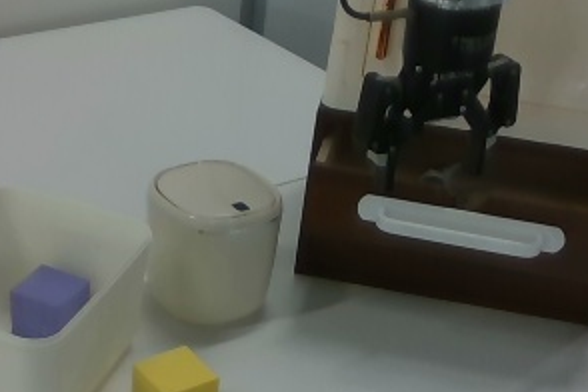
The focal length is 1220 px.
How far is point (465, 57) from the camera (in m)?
0.970
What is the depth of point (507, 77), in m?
1.033
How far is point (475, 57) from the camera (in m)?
0.973
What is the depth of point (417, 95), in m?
1.002
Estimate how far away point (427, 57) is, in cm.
97.7
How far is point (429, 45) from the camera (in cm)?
97.2
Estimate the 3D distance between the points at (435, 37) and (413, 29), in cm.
2.3
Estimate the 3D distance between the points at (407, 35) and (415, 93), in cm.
4.7
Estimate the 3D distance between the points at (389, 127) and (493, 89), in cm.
10.4
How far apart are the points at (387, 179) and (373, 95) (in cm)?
8.0
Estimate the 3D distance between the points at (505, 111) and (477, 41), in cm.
10.4
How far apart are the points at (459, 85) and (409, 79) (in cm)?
4.8
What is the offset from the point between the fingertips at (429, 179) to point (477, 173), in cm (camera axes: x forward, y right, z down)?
0.6, 4.3, -0.6
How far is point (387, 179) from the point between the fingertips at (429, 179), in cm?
5.1
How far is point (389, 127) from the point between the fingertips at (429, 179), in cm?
6.8
